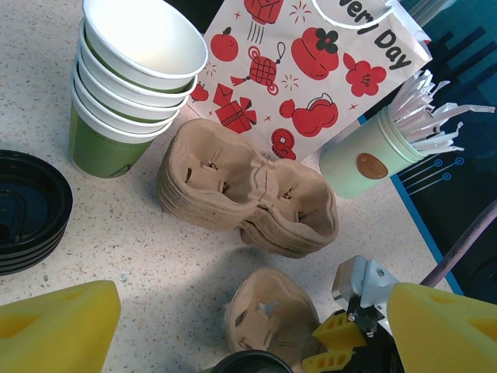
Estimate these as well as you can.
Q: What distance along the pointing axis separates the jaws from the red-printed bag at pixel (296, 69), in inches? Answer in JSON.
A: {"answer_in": 12.6}
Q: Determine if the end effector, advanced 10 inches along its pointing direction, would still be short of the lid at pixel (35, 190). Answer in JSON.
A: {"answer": false}
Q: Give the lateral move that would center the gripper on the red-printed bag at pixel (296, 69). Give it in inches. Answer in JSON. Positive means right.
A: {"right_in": 2.0}
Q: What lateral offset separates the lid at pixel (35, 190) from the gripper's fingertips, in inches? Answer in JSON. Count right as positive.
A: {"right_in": -7.2}
